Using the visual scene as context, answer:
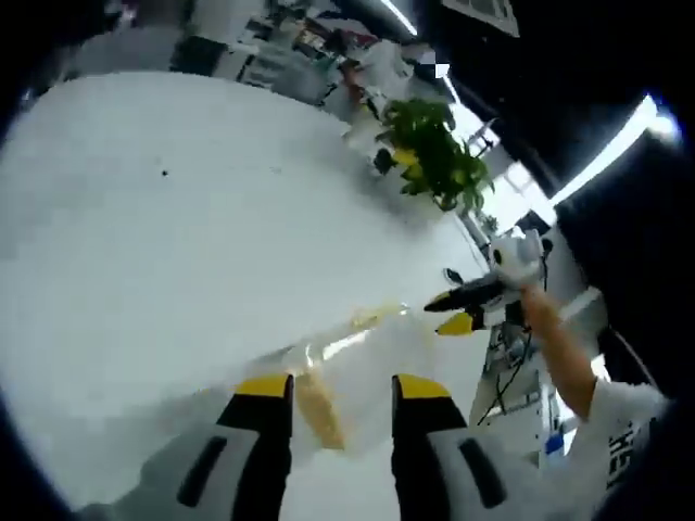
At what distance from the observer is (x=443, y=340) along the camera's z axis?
436 mm

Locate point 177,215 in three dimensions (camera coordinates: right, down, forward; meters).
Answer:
(-0.194, -0.062, 0.211)

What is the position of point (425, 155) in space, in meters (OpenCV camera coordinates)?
(0.195, -0.271, 0.478)

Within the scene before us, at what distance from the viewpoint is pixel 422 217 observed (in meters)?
0.60

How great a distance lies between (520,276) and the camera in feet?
0.79

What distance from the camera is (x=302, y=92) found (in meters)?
2.08

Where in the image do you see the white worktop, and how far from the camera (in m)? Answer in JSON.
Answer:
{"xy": [163, 217], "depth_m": 0.196}

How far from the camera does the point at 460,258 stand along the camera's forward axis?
0.90 meters

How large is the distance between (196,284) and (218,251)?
5.2 centimetres

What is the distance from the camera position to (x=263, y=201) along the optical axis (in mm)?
319

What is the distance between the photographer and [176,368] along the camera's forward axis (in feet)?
0.45

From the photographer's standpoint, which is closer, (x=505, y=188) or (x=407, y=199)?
(x=407, y=199)

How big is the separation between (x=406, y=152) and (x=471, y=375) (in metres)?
0.55

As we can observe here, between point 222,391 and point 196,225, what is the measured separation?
0.18 metres

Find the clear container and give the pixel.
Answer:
(348,359)

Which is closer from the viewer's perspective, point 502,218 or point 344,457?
point 344,457

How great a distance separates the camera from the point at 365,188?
60.7 centimetres

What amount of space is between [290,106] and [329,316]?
0.80m
